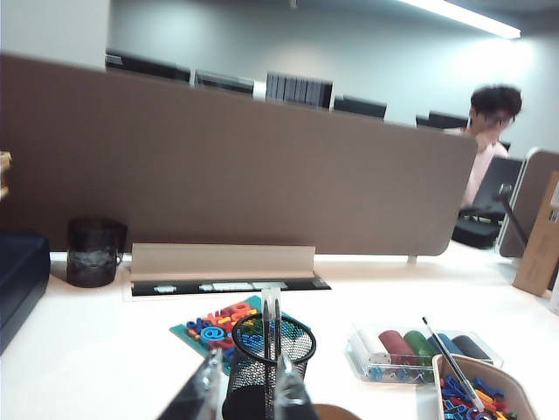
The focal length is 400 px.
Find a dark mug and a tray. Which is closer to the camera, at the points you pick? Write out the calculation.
Dark mug: at (92, 252), depth ~ 63.0 cm
Tray: at (498, 379), depth ~ 52.0 cm
Comparison: 52.0 < 63.0
Closer: tray
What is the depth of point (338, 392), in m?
0.499
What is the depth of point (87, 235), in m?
0.621
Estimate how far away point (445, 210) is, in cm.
100.9
